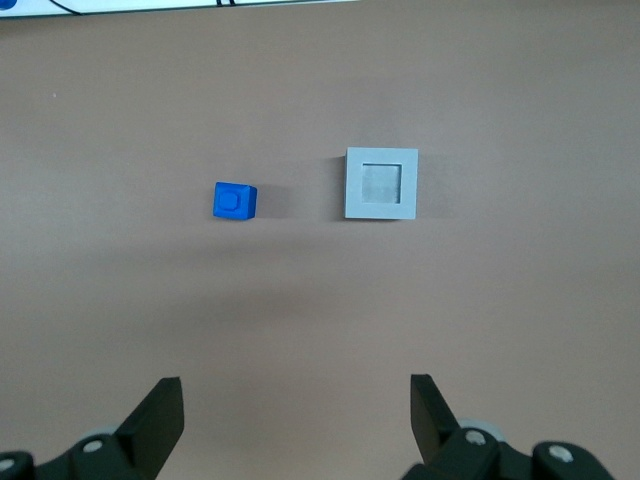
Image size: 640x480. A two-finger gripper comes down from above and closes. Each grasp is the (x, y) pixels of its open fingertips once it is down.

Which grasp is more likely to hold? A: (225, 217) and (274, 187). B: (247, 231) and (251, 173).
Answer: B

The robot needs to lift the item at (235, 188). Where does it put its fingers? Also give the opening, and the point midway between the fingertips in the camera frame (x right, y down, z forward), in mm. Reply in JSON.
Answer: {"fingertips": [[211, 198], [260, 204]], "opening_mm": 67, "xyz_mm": [-122, -54, 529]}

